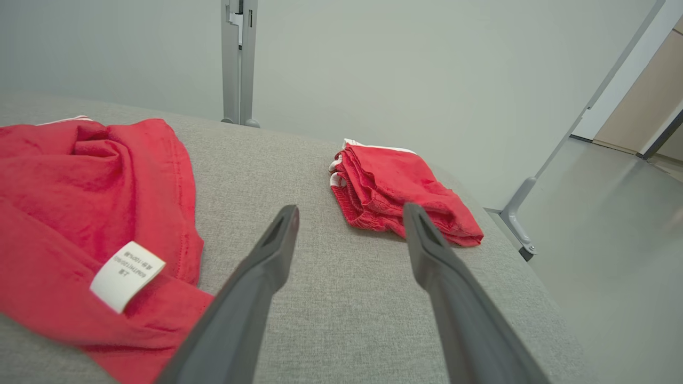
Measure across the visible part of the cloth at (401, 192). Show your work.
Actual size ≈ 14.8 cm
Edge pixels: (330, 180), (462, 203)
Size in pixels = √((462 - 330)² + (203 - 180)²) = 134 px
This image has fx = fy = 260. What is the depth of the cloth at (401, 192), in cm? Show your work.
Distance = focal length × actual size / size in pixels = 260 × 14.8 / 134 = 28.7 cm
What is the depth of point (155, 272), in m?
0.140
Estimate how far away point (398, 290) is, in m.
0.224
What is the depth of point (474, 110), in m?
0.768
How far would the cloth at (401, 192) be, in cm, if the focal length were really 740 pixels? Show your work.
Distance = focal length × actual size / size in pixels = 740 × 14.8 / 134 = 81.7 cm
